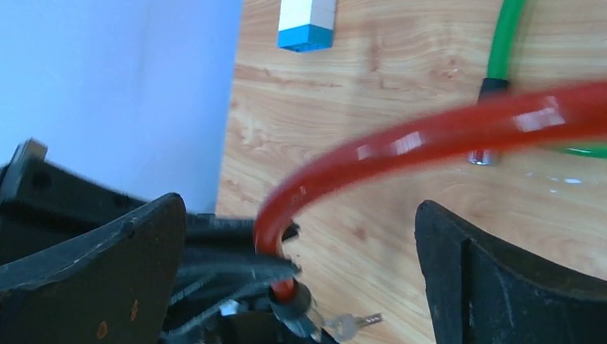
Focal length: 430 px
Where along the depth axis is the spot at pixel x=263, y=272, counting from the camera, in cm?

19.3 cm

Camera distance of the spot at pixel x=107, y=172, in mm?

663 mm

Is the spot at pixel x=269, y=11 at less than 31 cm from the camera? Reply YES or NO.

NO

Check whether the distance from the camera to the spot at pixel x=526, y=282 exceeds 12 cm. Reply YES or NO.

NO

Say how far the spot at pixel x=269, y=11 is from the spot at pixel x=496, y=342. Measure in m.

0.554 m

